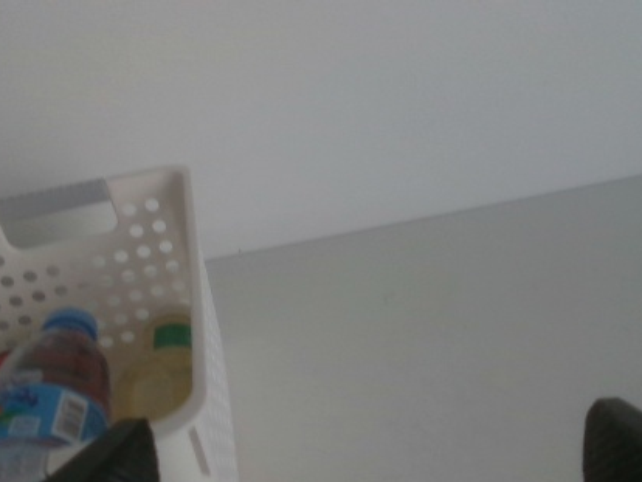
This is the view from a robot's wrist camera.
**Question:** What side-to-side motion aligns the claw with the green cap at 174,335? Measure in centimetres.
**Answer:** left by 12.1 cm

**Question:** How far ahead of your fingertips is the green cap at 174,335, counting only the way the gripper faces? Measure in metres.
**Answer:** 0.311 m

